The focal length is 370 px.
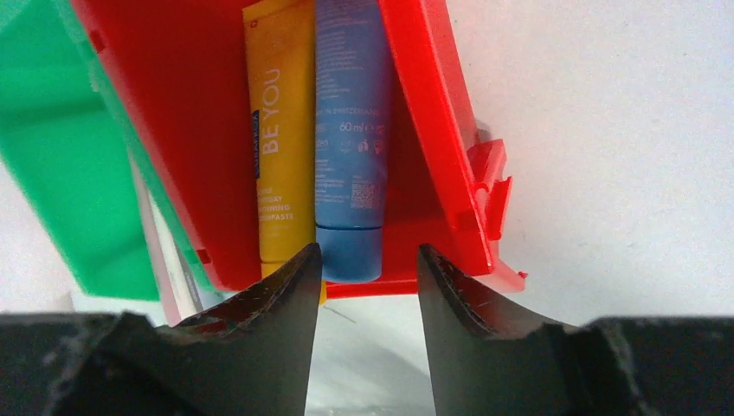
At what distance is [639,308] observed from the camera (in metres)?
0.167

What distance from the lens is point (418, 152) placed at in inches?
7.07

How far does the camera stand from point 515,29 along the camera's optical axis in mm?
145

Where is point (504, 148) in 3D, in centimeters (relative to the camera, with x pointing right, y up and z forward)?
(5.6, 2.5, 15.6)

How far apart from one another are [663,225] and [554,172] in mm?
47

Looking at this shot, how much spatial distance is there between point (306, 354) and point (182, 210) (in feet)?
0.276

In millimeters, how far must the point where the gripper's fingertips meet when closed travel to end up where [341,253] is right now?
11

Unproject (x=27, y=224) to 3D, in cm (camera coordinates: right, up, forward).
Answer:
(-33.9, -1.4, 36.4)

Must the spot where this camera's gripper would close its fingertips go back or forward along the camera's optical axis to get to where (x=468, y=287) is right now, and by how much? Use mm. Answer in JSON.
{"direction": "back", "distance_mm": 51}

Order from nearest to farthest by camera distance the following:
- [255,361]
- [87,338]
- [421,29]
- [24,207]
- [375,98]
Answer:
[87,338] < [255,361] < [421,29] < [375,98] < [24,207]

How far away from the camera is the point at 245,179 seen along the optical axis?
173 millimetres

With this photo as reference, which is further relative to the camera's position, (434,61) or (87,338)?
(434,61)

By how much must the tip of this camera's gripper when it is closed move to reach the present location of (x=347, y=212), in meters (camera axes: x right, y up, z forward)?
(-0.009, 0.016, 0.001)

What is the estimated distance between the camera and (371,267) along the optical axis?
0.155 m

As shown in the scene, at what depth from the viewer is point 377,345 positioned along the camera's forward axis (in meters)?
0.246

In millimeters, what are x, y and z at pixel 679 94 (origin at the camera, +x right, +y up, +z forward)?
(111, 41, 132)

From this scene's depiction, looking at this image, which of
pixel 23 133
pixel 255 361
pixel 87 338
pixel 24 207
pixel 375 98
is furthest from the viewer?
pixel 24 207

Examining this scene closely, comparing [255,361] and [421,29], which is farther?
[421,29]

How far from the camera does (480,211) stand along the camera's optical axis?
0.108 metres

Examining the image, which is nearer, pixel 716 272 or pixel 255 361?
pixel 255 361

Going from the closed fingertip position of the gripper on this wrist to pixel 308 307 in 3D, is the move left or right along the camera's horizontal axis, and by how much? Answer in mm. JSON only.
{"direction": "left", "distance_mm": 18}

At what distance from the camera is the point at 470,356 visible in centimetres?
7.0

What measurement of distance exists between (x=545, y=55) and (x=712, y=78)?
2.14 inches

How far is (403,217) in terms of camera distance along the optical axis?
19.7cm

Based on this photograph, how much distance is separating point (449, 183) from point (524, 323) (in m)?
0.044

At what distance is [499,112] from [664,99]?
5.7cm
